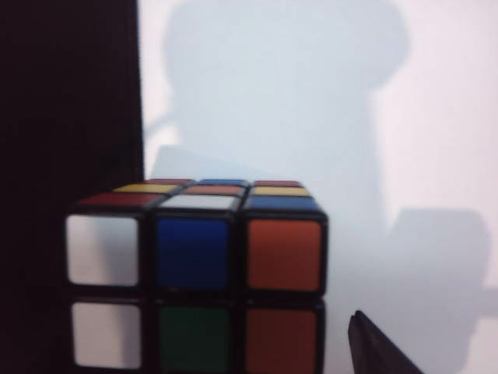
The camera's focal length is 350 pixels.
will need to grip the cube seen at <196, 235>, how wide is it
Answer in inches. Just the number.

0.7

